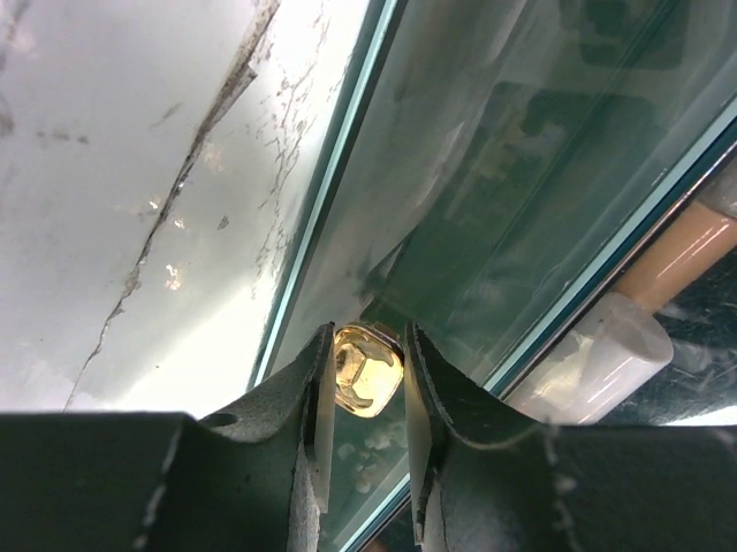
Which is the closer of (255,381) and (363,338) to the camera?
(363,338)

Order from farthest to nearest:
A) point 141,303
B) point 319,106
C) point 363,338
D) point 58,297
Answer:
point 363,338, point 319,106, point 141,303, point 58,297

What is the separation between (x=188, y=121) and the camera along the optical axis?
79mm

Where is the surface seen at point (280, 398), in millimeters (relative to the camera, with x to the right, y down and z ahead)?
(-18, 23, 86)

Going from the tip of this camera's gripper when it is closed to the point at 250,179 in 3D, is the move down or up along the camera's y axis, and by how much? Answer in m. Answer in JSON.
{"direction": "up", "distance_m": 0.042}

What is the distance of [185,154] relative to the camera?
8.3cm

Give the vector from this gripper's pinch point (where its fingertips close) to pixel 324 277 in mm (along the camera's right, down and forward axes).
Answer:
(-20, -19, 40)

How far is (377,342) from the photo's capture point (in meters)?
0.15

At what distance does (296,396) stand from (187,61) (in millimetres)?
61

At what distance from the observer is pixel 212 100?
81 millimetres

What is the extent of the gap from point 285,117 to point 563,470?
0.10m

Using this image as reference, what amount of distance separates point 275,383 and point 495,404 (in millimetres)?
45

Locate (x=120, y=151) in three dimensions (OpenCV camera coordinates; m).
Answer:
(-0.039, -0.020, 0.069)

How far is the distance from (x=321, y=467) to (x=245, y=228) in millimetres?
64

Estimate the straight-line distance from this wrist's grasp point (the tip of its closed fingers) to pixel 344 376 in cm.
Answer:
2.0

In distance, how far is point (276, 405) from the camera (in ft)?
0.27

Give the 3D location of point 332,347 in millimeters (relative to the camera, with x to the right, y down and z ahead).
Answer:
(-12, 19, 124)

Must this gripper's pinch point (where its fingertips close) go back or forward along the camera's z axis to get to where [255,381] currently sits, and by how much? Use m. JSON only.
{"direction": "forward", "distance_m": 0.070}

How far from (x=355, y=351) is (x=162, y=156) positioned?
3.68 inches

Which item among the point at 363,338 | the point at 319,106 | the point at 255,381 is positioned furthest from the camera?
the point at 255,381

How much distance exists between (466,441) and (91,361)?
8.0cm

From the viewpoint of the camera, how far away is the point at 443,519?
6.6 centimetres

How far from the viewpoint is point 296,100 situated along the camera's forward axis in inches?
4.24

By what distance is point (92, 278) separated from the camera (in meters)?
0.08

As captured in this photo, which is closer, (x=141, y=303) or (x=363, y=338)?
(x=141, y=303)

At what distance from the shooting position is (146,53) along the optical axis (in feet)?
0.21

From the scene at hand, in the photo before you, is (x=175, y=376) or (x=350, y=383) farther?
(x=350, y=383)
